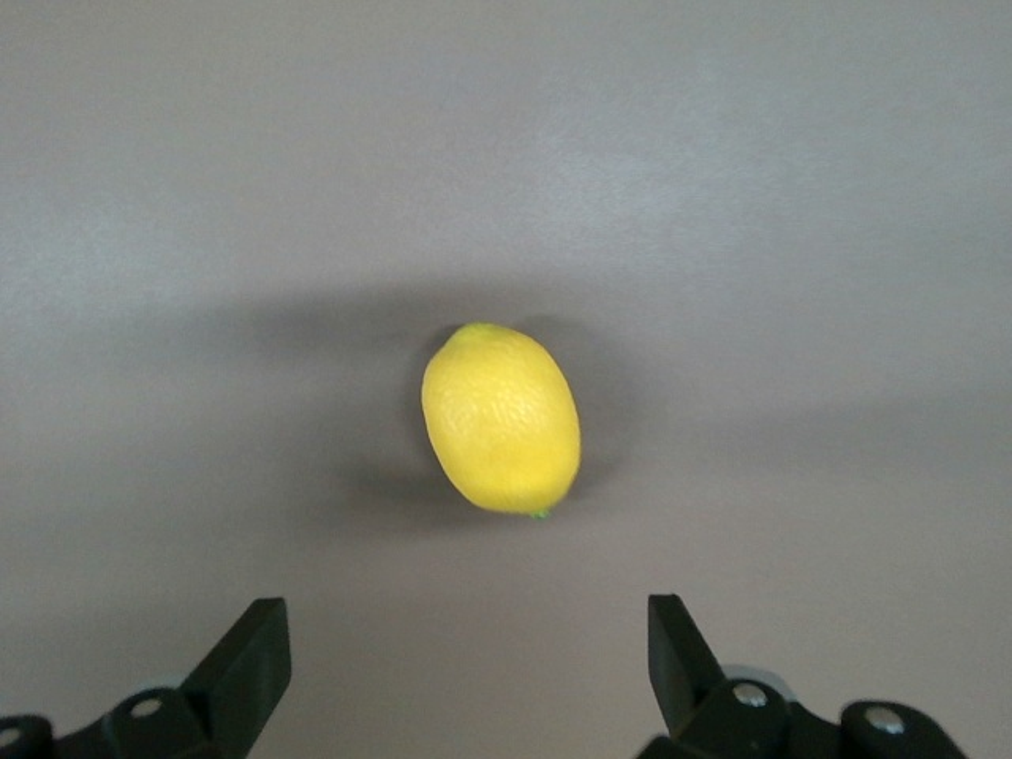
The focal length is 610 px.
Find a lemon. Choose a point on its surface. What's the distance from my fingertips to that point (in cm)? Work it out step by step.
Where the fingertips would meet: pixel (469, 604), depth ≈ 16.4 cm
Lemon: pixel (497, 399), depth ≈ 24.5 cm
Ahead = object depth - fingertip depth = 24.5 - 16.4 = 8.1 cm
Right of the fingertips ≈ 0.6 cm
Down from the fingertips ≈ -5.3 cm
Distance = √(ahead² + right² + down²) = √(8.1² + 0.6² + (-5.3)²) = 9.7 cm
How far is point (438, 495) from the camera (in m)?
0.313
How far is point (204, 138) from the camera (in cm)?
28.2
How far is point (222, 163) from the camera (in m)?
0.284
